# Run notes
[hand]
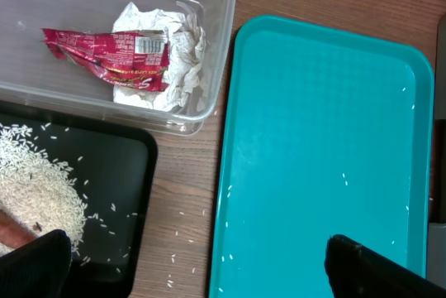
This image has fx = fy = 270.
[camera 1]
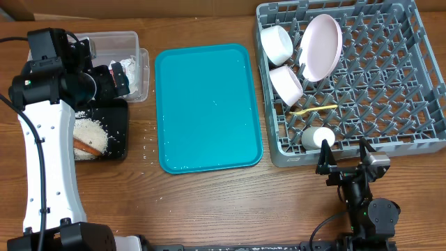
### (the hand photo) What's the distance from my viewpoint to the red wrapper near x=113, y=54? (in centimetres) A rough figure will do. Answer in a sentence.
The distance between the camera and the red wrapper near x=113, y=54 comes out to 28 centimetres.

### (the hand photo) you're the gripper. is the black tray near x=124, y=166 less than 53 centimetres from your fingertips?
Yes.

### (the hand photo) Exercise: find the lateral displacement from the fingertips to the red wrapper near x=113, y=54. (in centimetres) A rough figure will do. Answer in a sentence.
In the left-right direction, the red wrapper near x=113, y=54 is displaced from the claw by 9 centimetres to the left.

